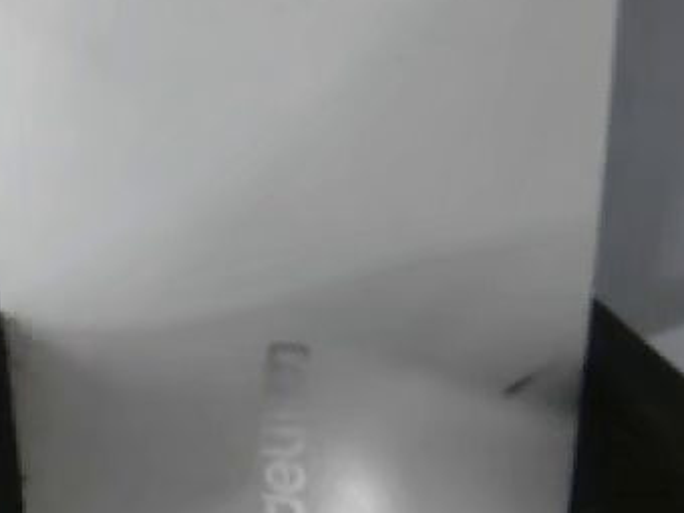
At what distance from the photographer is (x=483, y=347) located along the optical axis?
0.346 ft

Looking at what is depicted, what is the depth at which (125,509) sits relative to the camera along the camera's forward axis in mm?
115

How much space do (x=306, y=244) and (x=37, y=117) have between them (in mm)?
30

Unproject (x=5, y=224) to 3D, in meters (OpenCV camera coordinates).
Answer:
(-0.035, -0.003, 0.102)

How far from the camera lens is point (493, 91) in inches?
3.73

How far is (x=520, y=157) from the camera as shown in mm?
97

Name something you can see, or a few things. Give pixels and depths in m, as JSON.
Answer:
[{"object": "eraser", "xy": [290, 99], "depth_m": 0.096}]

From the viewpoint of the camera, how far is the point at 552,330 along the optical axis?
0.341 ft

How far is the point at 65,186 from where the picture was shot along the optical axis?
10.0 cm

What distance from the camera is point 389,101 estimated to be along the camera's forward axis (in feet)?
0.314

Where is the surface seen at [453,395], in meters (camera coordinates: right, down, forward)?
(0.012, 0.015, 0.108)

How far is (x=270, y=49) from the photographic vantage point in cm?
9.4

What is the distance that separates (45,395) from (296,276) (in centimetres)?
3.1

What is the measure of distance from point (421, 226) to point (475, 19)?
22 mm

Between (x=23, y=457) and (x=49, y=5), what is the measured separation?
4.8cm
